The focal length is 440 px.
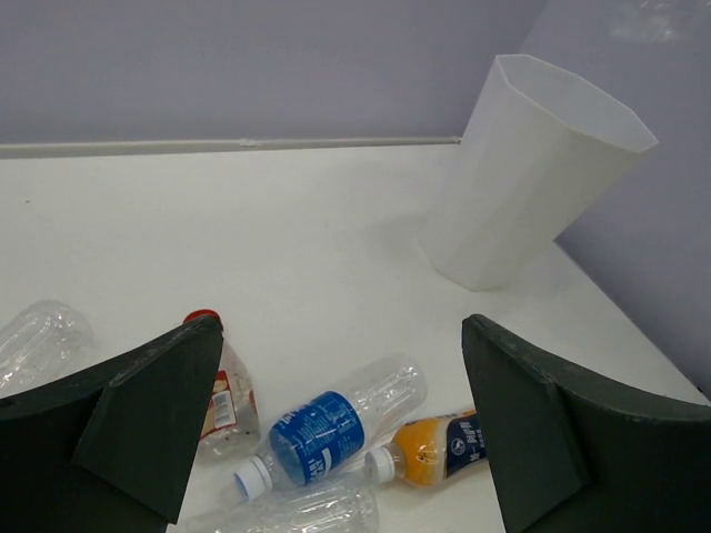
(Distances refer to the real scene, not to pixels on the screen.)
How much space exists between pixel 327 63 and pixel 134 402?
2.423ft

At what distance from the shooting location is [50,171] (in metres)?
0.562

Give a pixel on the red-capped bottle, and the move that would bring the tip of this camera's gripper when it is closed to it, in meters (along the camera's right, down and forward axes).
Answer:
[223,405], offset (-0.114, 0.102, 0.234)

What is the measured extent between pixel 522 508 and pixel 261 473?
320mm

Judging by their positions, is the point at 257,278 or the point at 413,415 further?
the point at 257,278

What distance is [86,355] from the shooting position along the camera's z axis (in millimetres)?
420

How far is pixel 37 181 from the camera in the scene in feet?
1.787

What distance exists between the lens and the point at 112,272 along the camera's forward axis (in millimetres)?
491

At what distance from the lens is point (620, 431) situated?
0.062 metres

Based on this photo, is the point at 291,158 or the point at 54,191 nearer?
the point at 54,191

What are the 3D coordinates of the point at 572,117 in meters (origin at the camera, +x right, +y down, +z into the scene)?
(0.306, -0.222, 0.616)

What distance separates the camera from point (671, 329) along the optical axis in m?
0.756

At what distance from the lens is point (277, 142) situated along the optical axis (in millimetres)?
783

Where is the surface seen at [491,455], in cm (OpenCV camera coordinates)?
(3.7, 5.1, 12.0)

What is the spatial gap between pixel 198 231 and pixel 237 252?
60 millimetres

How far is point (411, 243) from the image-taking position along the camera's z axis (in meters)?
0.701

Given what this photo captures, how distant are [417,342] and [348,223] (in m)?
0.224

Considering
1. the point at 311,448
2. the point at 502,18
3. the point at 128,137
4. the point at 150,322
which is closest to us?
the point at 311,448
